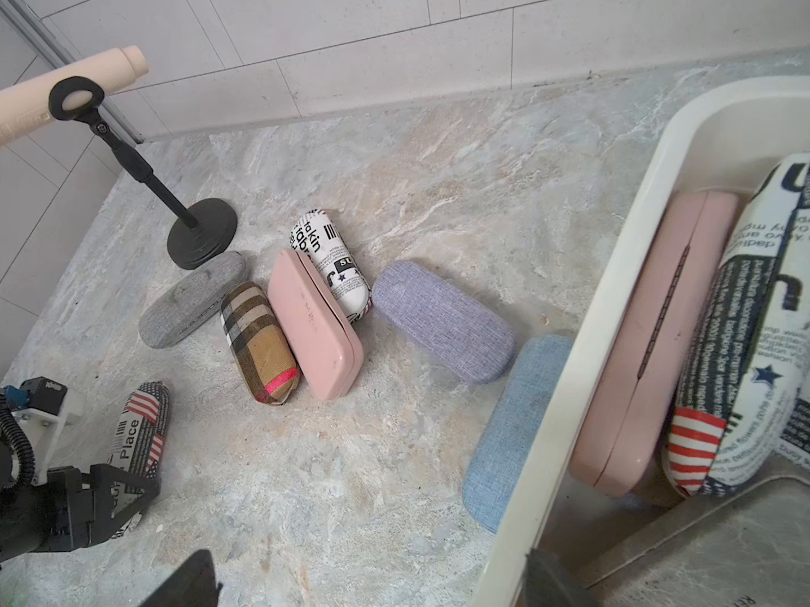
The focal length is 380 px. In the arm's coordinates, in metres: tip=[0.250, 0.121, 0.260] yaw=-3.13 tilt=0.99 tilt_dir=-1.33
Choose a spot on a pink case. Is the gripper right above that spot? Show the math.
Pink case: pixel (654, 355)
Going straight down, the gripper lands at: (465, 567)
Error right in the picture ≈ 0.115 m
Error up in the picture ≈ 0.087 m
Picture right, in the arm's axes = (cos(yaw), sin(yaw)) = (cos(-3.13), sin(-3.13)) = (-1.000, -0.012)
Picture up, in the arm's axes = (-sin(yaw), cos(yaw)) = (0.012, -1.000)
Move = error right × picture right + error up × picture up = 0.115 × (-1.000, -0.012) + 0.087 × (0.012, -1.000) = (-0.114, -0.088) m
Goal = tip + move = (0.250, 0.121) + (-0.114, -0.088) = (0.136, 0.033) m
Length of the move = √((-0.114)² + (-0.088)²) = 0.144 m
Lined up (within 0.02 m)? 0.144 ≥ 0.02, so no
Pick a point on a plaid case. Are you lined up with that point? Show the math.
Plaid case: pixel (258, 342)
Going straight down, the gripper lands at: (465, 567)
Error right in the picture ≈ -0.197 m
Error up in the picture ≈ 0.202 m
Picture right, in the arm's axes = (cos(yaw), sin(yaw)) = (cos(-3.13), sin(-3.13)) = (-1.000, -0.012)
Picture up, in the arm's axes = (-sin(yaw), cos(yaw)) = (0.012, -1.000)
Move = error right × picture right + error up × picture up = -0.197 × (-1.000, -0.012) + 0.202 × (0.012, -1.000) = (0.199, -0.200) m
Goal = tip + move = (0.250, 0.121) + (0.199, -0.200) = (0.449, -0.079) m
Length of the move = √(0.199² + (-0.200)²) = 0.282 m
Lined up (within 0.02 m)? 0.282 ≥ 0.02, so no
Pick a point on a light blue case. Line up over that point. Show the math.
Light blue case: pixel (512, 425)
Going straight down, the gripper lands at: (465, 567)
Error right in the picture ≈ 0.050 m
Error up in the picture ≈ 0.091 m
Picture right, in the arm's axes = (cos(yaw), sin(yaw)) = (cos(-3.13), sin(-3.13)) = (-1.000, -0.012)
Picture up, in the arm's axes = (-sin(yaw), cos(yaw)) = (0.012, -1.000)
Move = error right × picture right + error up × picture up = 0.050 × (-1.000, -0.012) + 0.091 × (0.012, -1.000) = (-0.049, -0.092) m
Goal = tip + move = (0.250, 0.121) + (-0.049, -0.092) = (0.201, 0.029) m
Length of the move = √((-0.049)² + (-0.092)²) = 0.104 m
Lined up to begin with (within 0.02 m)? 0.104 ≥ 0.02, so no
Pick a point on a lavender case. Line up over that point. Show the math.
Lavender case: pixel (442, 319)
Going straight down, the gripper lands at: (465, 567)
Error right in the picture ≈ 0.003 m
Error up in the picture ≈ 0.194 m
Picture right, in the arm's axes = (cos(yaw), sin(yaw)) = (cos(-3.13), sin(-3.13)) = (-1.000, -0.012)
Picture up, in the arm's axes = (-sin(yaw), cos(yaw)) = (0.012, -1.000)
Move = error right × picture right + error up × picture up = 0.003 × (-1.000, -0.012) + 0.194 × (0.012, -1.000) = (-0.001, -0.194) m
Goal = tip + move = (0.250, 0.121) + (-0.001, -0.194) = (0.249, -0.073) m
Length of the move = √((-0.001)² + (-0.194)²) = 0.194 m
Lined up to begin with (within 0.02 m)? 0.194 ≥ 0.02, so no
